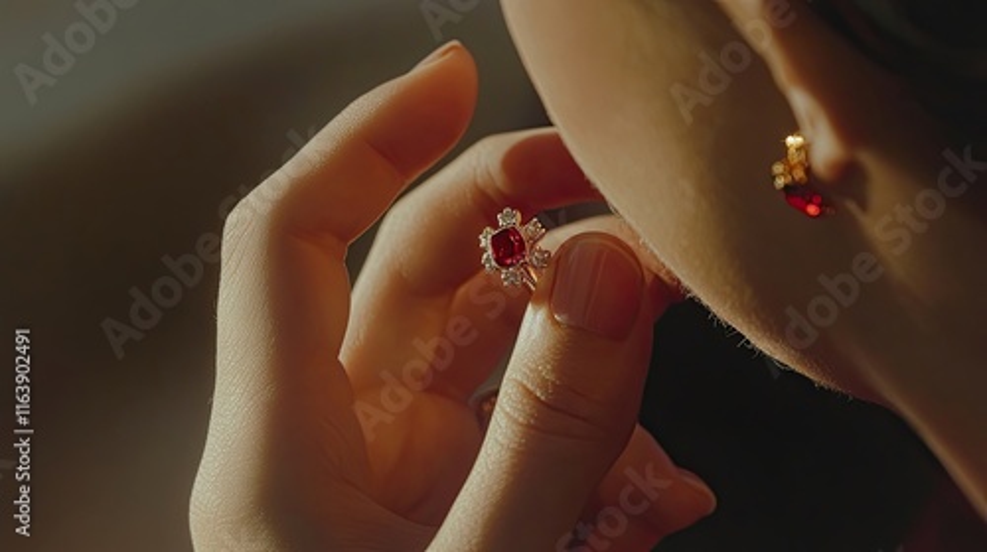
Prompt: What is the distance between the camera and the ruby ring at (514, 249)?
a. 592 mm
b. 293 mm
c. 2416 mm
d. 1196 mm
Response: b.

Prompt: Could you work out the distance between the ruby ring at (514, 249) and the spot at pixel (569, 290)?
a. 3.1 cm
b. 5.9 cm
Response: a.

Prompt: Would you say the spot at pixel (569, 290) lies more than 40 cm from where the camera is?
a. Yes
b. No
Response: b.

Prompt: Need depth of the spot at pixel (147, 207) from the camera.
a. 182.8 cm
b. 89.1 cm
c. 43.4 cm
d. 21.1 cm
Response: c.

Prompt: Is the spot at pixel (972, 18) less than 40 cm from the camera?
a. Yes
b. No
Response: a.

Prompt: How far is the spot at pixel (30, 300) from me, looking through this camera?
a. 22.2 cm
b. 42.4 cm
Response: b.

